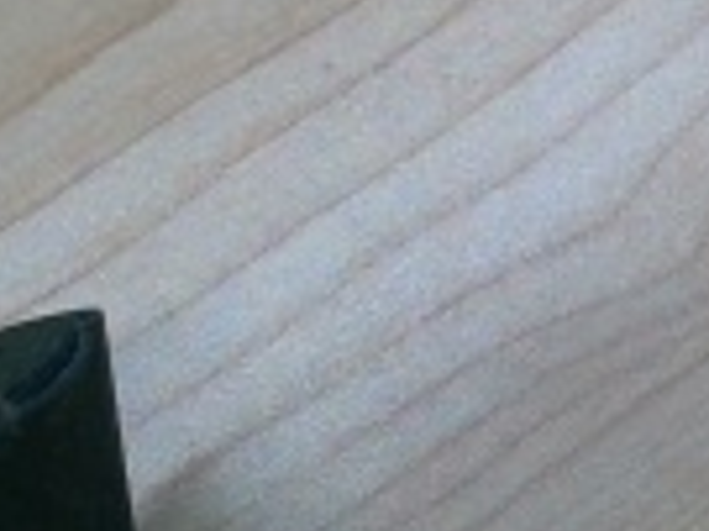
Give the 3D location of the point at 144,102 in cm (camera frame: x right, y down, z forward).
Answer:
(-2.1, -1.6, 12.4)

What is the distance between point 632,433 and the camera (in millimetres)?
100

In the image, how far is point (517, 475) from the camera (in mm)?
99

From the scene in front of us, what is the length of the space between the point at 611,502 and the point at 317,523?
2.6 cm

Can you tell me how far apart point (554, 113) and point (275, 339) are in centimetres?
3.7

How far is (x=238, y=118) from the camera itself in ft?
0.400

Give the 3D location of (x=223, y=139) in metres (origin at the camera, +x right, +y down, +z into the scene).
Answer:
(-0.013, -0.012, 0.121)

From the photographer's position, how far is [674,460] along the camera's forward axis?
0.098 meters

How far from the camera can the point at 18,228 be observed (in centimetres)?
11.8

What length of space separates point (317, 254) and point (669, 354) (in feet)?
0.115

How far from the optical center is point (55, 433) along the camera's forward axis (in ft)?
0.269

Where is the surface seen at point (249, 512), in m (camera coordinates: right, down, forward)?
(-0.009, 0.022, 0.101)

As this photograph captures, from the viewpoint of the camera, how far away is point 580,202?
0.368 feet

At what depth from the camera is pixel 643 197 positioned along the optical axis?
0.367ft

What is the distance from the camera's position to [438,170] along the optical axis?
116 mm

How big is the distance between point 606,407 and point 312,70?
4.8cm
